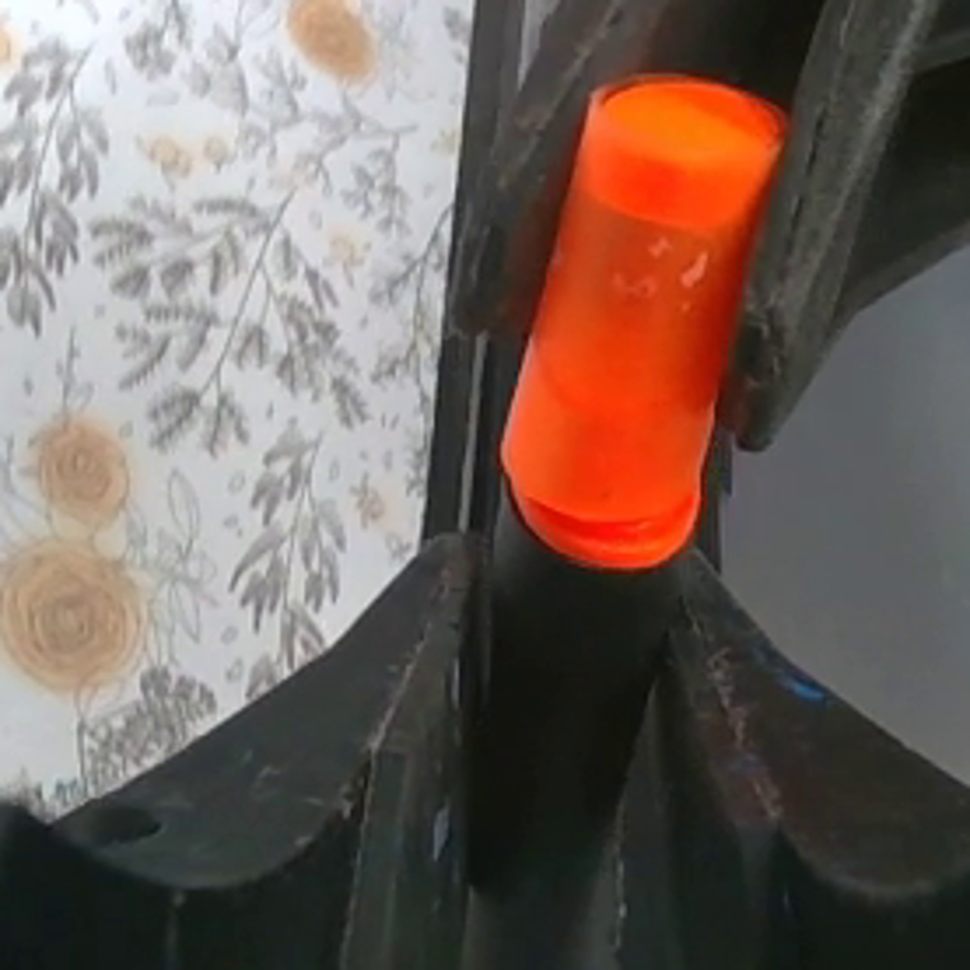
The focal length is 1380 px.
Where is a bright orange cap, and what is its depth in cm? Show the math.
Location: (607, 435)
Edges: (581, 559), (691, 77)
Apparent span = √((691 − 581)² + (559 − 77)²) = 494 px
Actual span ≈ 3.8 cm
Depth = focal length × actual span / apparent span = 1380 × 3.8 / 494 = 10.6 cm
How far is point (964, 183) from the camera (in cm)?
15.5
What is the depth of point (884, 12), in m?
0.106
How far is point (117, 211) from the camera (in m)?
0.420
